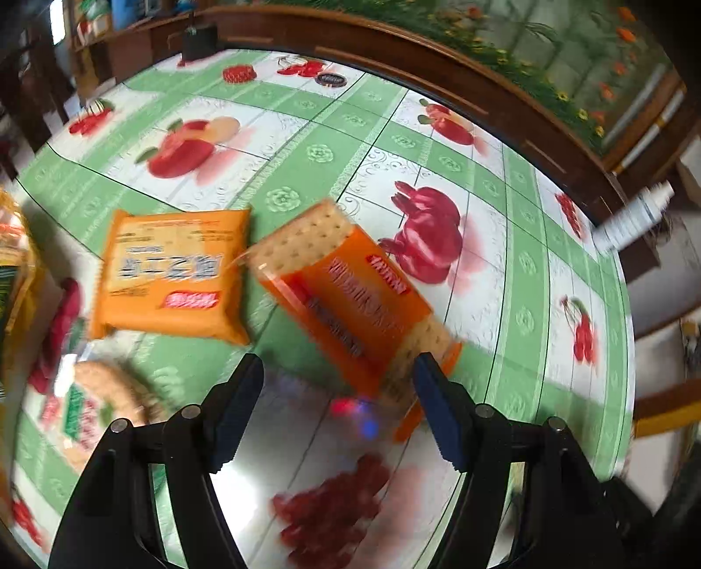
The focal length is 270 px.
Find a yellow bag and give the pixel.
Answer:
(18, 280)

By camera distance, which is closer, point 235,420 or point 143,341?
point 235,420

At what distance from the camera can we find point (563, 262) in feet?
0.696

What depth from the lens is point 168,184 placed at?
159 millimetres

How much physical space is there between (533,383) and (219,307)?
8.36 inches

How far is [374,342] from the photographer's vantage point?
0.385 feet

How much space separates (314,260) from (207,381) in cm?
8.1

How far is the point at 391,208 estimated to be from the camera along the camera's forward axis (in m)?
0.184

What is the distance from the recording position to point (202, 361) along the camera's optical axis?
0.399ft

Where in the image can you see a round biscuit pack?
(101, 416)

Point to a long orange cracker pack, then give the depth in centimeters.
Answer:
(351,302), 12.2 centimeters

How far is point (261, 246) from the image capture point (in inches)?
4.83

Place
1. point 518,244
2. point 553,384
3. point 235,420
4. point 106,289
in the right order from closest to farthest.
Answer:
1. point 235,420
2. point 106,289
3. point 553,384
4. point 518,244

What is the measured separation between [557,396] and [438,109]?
1.104ft

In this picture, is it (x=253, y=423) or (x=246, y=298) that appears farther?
(x=246, y=298)

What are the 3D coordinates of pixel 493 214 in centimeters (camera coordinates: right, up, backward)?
(14.1, 6.5, -20.8)

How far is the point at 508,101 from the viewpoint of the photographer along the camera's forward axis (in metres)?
0.638

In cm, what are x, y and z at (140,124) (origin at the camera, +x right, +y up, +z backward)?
(-20.0, 16.5, -18.2)

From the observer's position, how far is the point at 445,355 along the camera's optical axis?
0.126 meters

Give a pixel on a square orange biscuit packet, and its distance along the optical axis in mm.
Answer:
[171, 280], 115 mm

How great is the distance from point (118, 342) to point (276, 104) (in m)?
0.242
